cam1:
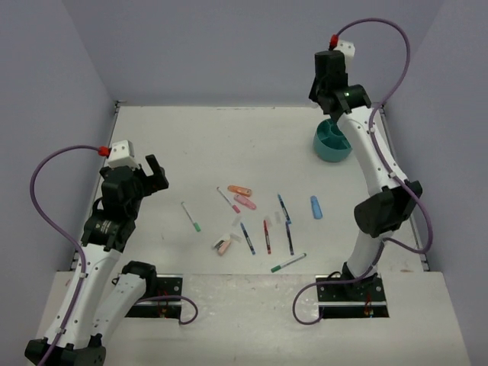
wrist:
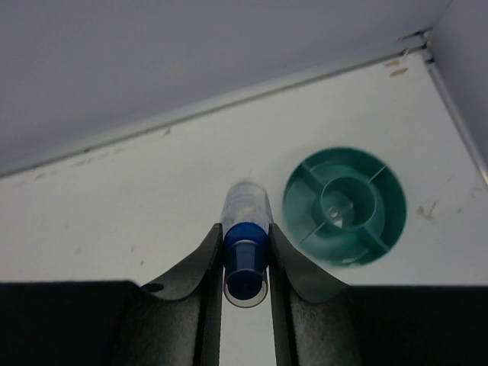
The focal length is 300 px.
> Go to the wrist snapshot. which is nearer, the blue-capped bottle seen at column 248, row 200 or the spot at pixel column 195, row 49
the blue-capped bottle seen at column 248, row 200
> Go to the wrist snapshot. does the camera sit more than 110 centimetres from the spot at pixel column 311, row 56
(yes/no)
no
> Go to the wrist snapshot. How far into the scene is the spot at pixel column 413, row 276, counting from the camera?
42.6 centimetres
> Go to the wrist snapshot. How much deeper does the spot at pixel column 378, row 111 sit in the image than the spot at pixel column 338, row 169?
9.3 centimetres
